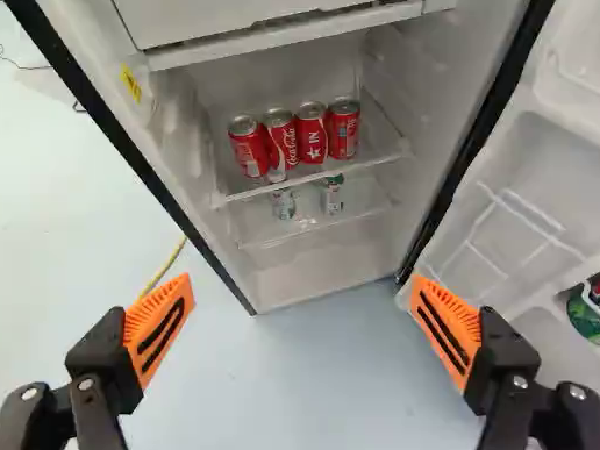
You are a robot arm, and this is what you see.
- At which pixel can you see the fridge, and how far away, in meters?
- (430, 95), 0.439 meters
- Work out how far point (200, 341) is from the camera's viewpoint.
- Somewhere near 0.746 meters.
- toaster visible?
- no
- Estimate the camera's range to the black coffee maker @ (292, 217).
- There isn't a black coffee maker in this view.
